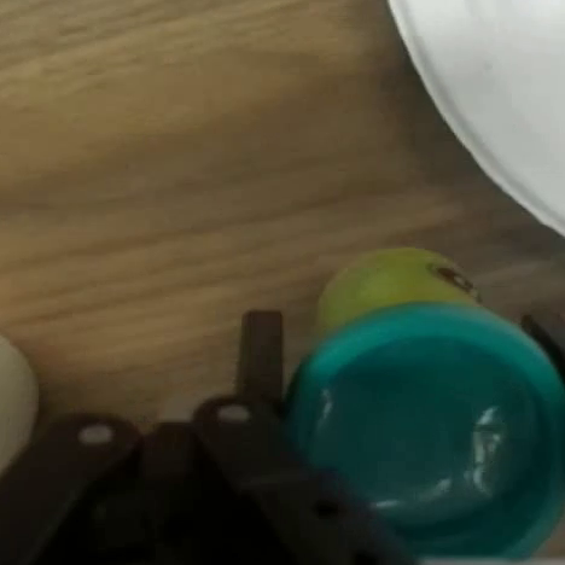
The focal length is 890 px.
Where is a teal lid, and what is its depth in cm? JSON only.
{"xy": [431, 412], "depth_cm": 16.2}
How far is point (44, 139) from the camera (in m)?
0.23
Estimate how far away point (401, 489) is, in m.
0.16
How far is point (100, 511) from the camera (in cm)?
10.7
